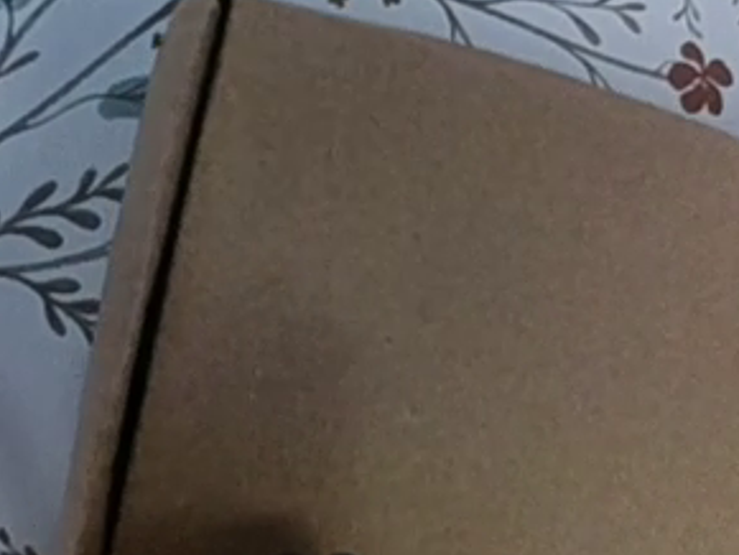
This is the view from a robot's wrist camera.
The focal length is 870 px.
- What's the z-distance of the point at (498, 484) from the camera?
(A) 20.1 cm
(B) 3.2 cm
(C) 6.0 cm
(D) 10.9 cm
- D
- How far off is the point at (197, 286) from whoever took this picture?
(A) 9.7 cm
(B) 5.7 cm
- A
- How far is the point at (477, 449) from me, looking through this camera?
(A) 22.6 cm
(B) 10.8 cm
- B
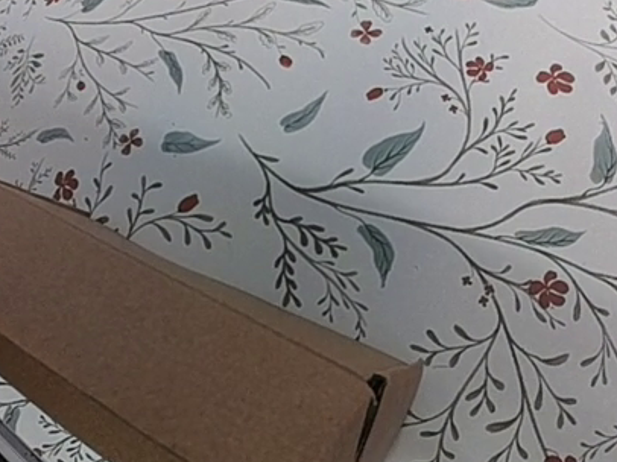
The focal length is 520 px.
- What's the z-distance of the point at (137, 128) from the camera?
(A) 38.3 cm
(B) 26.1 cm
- B
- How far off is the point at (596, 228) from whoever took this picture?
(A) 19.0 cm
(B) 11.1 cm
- A
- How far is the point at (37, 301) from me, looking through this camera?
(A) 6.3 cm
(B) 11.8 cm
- B
